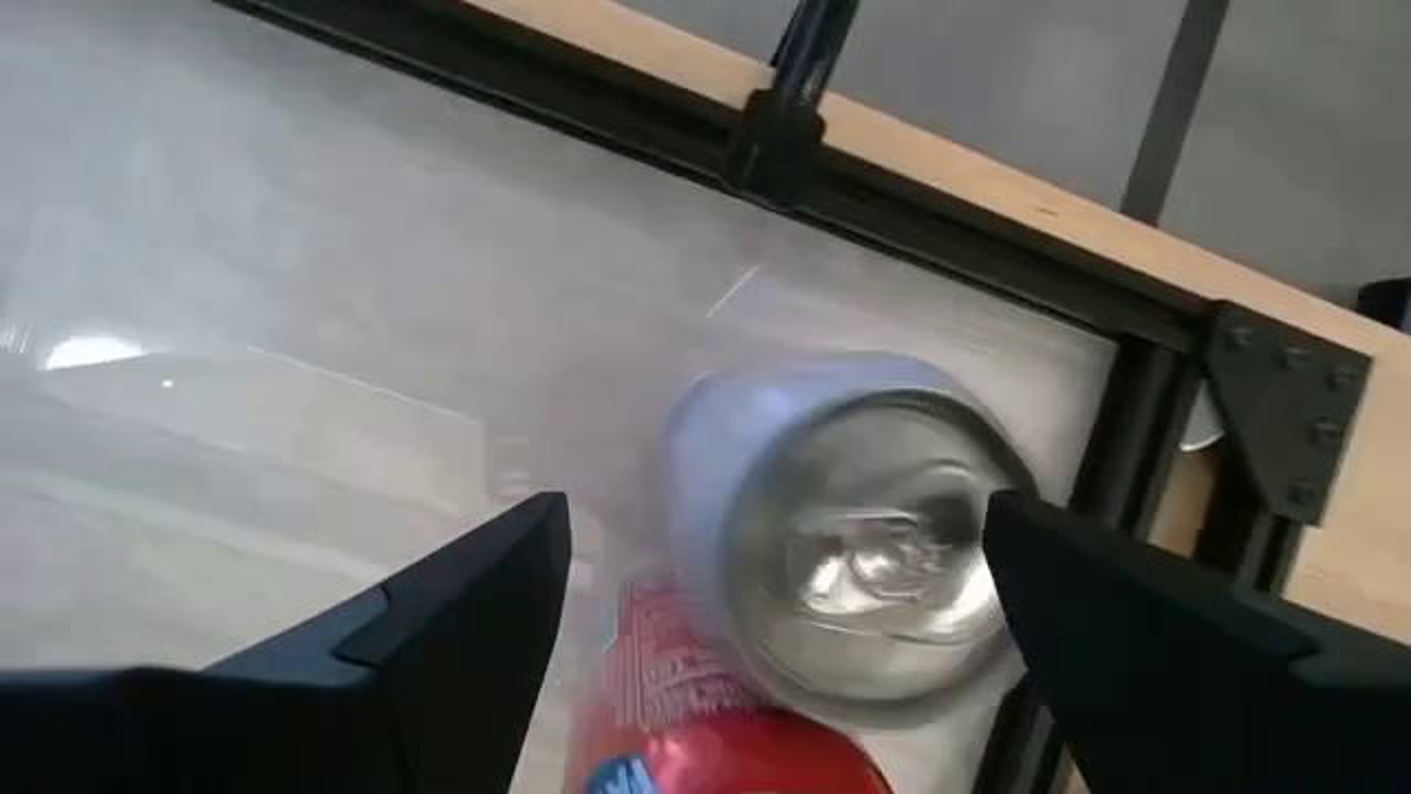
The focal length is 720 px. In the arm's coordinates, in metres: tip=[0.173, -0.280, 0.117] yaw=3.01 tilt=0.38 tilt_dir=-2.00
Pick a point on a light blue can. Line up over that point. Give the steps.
Light blue can: pixel (849, 519)
Spot straight below the gripper: (774, 513)
Gap right in the image ≈ 0.012 m
Gap up in the image ≈ 0.000 m
Image right, in the arm's axes = (cos(yaw), sin(yaw)) = (cos(3.01), sin(3.01)) = (-0.991, 0.131)
Image up, in the arm's axes = (-sin(yaw), cos(yaw)) = (-0.131, -0.991)
Move = gap right × image right + gap up × image up = 0.012 × (-0.991, 0.131) + 0.000 × (-0.131, -0.991) = (-0.012, 0.002) m
Goal = tip + move = (0.173, -0.280) + (-0.012, 0.002) = (0.161, -0.278) m
Length of the move = √((-0.012)² + 0.002²) = 0.012 m
Lined up before the move (within 0.02 m)? 0.012 < 0.02, so yes
